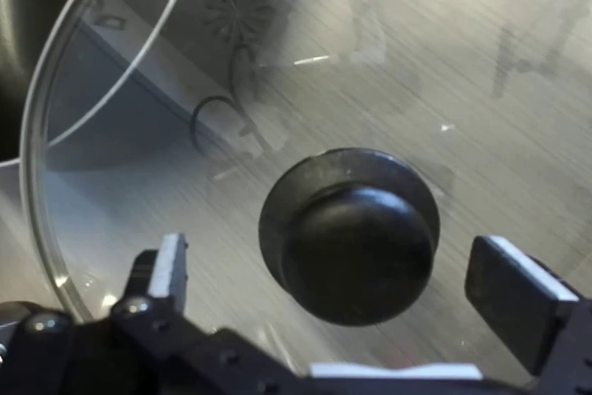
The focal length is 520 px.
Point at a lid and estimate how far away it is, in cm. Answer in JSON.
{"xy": [250, 53], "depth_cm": 29.7}
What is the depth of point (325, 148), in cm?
27.8
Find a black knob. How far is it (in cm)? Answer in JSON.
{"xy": [350, 216], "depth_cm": 15.2}
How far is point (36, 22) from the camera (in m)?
0.362
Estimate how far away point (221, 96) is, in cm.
30.7
